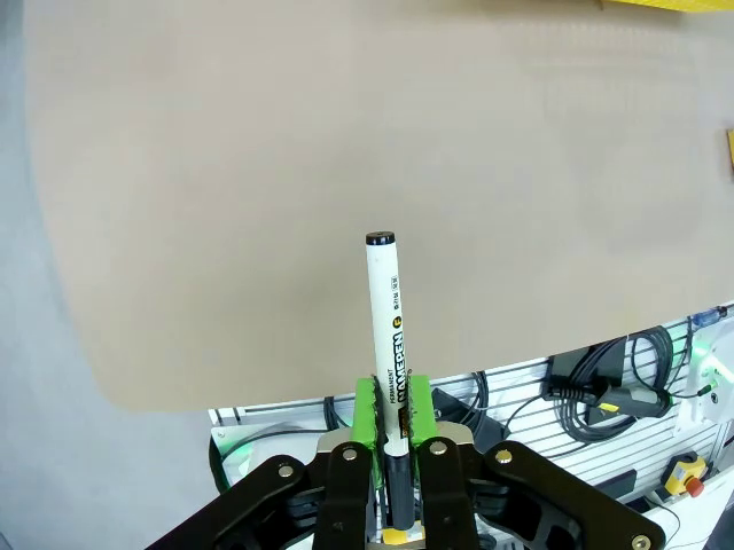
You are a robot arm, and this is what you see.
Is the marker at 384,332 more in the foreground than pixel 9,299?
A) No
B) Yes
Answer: B)
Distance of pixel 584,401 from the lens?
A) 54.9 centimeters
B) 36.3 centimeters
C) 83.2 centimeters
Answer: A)
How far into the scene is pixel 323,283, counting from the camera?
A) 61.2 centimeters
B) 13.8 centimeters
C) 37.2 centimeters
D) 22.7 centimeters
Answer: C)
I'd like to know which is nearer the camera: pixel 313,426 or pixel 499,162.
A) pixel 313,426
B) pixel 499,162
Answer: B)
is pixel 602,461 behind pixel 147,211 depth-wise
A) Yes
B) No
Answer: A)
